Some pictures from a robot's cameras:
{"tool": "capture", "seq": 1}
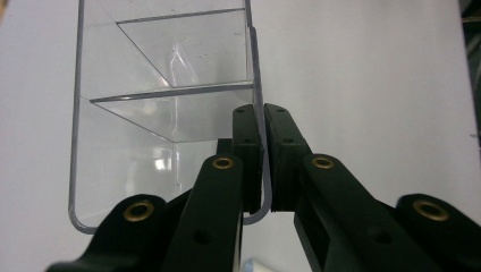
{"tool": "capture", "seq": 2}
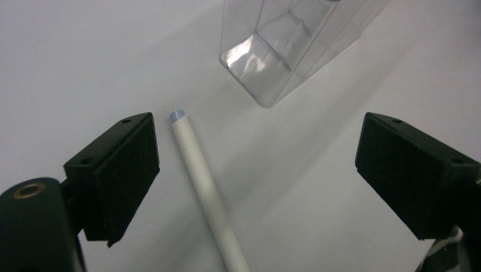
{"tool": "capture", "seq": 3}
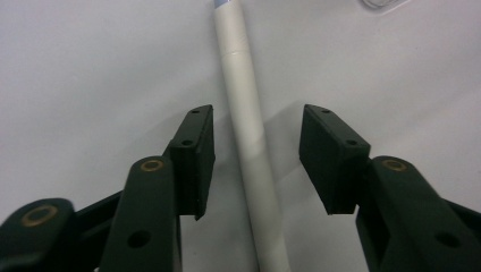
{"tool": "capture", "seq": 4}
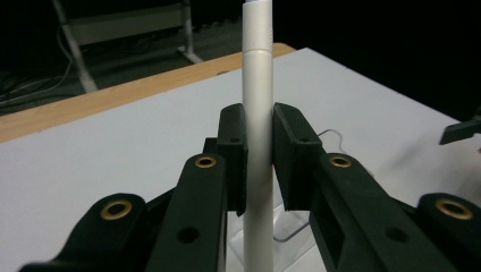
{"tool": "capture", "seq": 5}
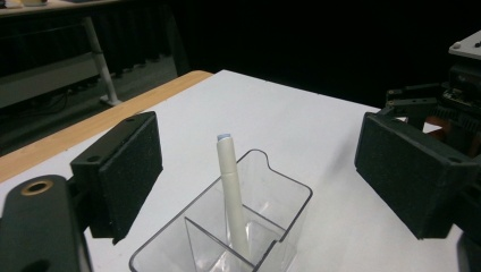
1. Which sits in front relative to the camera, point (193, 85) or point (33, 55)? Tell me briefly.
That's point (193, 85).
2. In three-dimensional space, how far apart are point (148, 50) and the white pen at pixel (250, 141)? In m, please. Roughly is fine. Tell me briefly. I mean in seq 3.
~0.07 meters
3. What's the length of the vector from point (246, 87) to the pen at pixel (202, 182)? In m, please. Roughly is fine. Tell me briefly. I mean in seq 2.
0.08 meters
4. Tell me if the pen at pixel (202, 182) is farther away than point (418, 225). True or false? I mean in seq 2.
True.
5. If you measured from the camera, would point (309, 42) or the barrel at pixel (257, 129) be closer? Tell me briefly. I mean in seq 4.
That's the barrel at pixel (257, 129).
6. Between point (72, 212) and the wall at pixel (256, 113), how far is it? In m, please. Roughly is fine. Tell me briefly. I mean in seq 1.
Roughly 0.09 meters in a straight line.
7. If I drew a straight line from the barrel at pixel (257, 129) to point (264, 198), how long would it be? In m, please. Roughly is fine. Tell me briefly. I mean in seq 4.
Somewhere around 0.03 meters.
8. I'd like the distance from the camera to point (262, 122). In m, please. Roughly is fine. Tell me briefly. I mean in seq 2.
Approximately 0.19 meters.
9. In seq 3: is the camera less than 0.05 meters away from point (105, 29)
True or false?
False.
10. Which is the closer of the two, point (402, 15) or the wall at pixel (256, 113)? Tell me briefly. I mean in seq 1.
The wall at pixel (256, 113) is the nearer one.
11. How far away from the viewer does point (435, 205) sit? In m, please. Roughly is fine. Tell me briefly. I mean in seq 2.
0.07 meters from the camera.
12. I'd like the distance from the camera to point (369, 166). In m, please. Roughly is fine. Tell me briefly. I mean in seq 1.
It's 0.21 meters away.
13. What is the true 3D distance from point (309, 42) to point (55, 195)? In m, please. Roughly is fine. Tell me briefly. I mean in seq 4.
Straight line: 1.06 meters.
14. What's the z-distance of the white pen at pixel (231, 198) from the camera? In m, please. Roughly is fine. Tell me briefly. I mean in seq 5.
0.19 meters.
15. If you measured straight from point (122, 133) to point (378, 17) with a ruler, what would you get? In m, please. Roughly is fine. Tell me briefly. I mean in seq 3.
~0.13 meters
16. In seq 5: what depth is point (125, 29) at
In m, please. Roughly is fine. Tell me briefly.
About 2.21 meters from the camera.
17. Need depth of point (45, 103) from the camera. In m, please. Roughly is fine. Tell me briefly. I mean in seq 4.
Close to 1.52 meters.
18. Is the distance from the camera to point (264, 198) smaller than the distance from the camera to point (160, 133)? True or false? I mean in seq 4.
True.
